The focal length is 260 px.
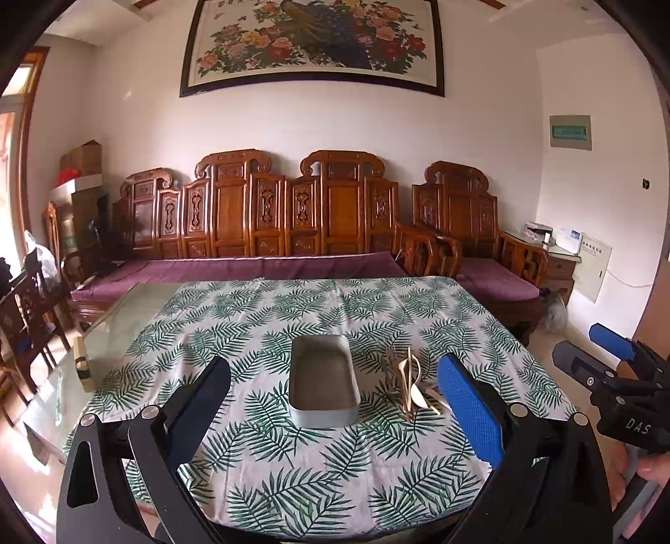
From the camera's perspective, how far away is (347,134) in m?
1.430

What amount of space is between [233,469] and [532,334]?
74.35 inches

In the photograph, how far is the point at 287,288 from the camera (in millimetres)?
896

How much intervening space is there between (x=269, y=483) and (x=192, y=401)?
13.29 inches

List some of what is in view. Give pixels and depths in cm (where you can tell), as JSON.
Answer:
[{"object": "tablecloth", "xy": [335, 459], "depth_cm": 34.2}, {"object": "carved wooden sofa", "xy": [268, 258], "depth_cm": 147.7}, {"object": "empty grey rectangular tray", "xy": [324, 388], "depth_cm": 48.8}, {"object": "small wooden block", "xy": [81, 363]}, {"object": "glass-topped table", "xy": [121, 317]}]

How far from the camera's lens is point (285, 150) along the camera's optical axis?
1.443m

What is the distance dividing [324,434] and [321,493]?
0.378ft

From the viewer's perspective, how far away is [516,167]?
1.531 meters

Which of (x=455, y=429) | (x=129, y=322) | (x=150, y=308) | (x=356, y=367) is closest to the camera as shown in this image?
(x=455, y=429)

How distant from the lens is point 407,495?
0.902 ft

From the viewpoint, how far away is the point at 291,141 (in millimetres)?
1422

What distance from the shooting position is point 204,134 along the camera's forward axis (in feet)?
4.373

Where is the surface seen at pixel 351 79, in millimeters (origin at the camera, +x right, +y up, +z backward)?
(107, 1311, -1255)

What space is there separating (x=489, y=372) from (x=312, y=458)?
44.4 cm

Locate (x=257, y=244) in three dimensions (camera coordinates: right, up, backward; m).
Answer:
(-0.478, 0.251, -1.540)

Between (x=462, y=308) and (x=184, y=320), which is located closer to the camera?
(x=184, y=320)

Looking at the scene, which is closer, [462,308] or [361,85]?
[462,308]

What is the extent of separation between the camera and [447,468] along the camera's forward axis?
0.310 m
